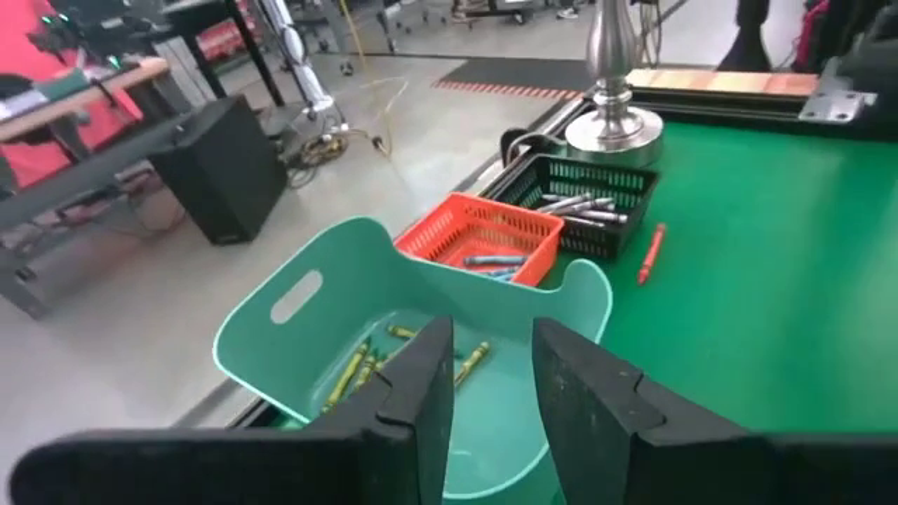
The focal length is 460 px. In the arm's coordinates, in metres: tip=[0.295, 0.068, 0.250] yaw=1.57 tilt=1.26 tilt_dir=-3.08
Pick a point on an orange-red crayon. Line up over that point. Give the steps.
Orange-red crayon: pixel (662, 226)
Where the gripper would land: below the image
Error right in the image ≈ 0.174 m
Error up in the image ≈ 0.331 m
Image right, in the arm's axes = (cos(yaw), sin(yaw)) = (cos(1.57), sin(1.57)) = (0.001, 1.000)
Image up, in the arm's axes = (-sin(yaw), cos(yaw)) = (-1.000, 0.001)
Move = error right × image right + error up × image up = 0.174 × (0.001, 1.000) + 0.331 × (-1.000, 0.001) = (-0.331, 0.174) m
New position = tip + move = (0.295, 0.068) + (-0.331, 0.174) = (-0.036, 0.242) m
Distance to move = √((-0.331)² + 0.174²) = 0.374 m
Lined up already (within 0.02 m)? 0.374 ≥ 0.02, so no
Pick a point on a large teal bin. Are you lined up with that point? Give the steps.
Large teal bin: pixel (372, 288)
Where the gripper would land: below the image
Error right in the image ≈ -0.137 m
Error up in the image ≈ 0.274 m
Image right, in the arm's axes = (cos(yaw), sin(yaw)) = (cos(1.57), sin(1.57)) = (0.001, 1.000)
Image up, in the arm's axes = (-sin(yaw), cos(yaw)) = (-1.000, 0.001)
Move = error right × image right + error up × image up = -0.137 × (0.001, 1.000) + 0.274 × (-1.000, 0.001) = (-0.274, -0.137) m
New position = tip + move = (0.295, 0.068) + (-0.274, -0.137) = (0.021, -0.069) m
Distance to move = √((-0.274)² + (-0.137)²) = 0.306 m
Lined up (within 0.02 m)? 0.306 ≥ 0.02, so no
